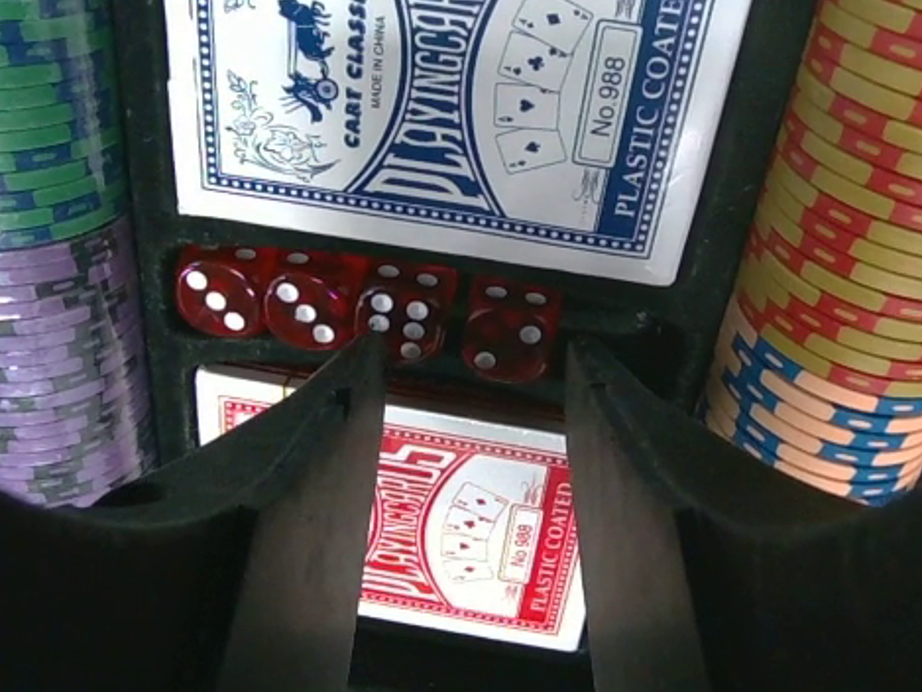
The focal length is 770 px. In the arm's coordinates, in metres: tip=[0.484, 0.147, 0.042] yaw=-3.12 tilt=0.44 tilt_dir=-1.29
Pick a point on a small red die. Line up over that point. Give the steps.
Small red die: pixel (512, 319)
Where the gripper would land: (473, 350)
Error right in the image ~ 0.008 m
Error up in the image ~ 0.009 m
Image right, in the arm's axes = (cos(yaw), sin(yaw)) = (cos(-3.12), sin(-3.12)) = (-1.000, -0.022)
Image up, in the arm's axes = (-sin(yaw), cos(yaw)) = (0.022, -1.000)
Move = error right * image right + error up * image up = 0.008 * (-1.000, -0.022) + 0.009 * (0.022, -1.000) = (-0.008, -0.009) m
Target = tip + move = (0.484, 0.147) + (-0.008, -0.009) = (0.476, 0.138) m
Distance to move = sqrt((-0.008)**2 + (-0.009)**2) = 0.012 m
Lined up before the move (within 0.02 m)? 0.012 < 0.02, so yes
